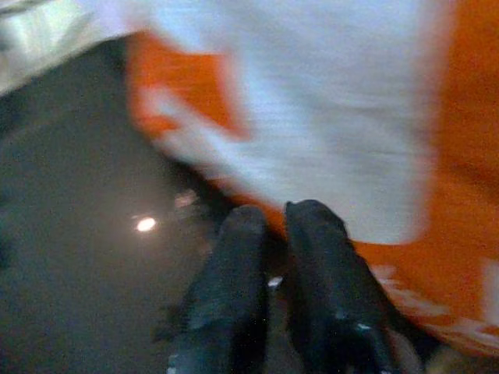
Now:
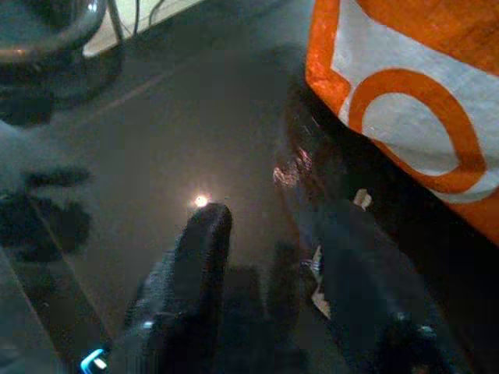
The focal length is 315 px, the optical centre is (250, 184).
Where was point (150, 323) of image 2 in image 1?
on the gripper
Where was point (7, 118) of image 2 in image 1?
out of view
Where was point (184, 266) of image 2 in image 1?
on the gripper
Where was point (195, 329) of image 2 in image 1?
on the gripper
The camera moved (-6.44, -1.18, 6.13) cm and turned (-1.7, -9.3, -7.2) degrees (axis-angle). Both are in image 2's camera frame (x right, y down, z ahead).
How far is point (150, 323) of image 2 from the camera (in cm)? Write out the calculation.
Same point in image 1: it moves with the camera, so can't triangulate
Estimated depth ≈ 5.7 cm
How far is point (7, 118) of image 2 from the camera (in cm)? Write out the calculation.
Same point in image 1: out of view, so can't triangulate
Estimated depth ≈ 18.2 cm
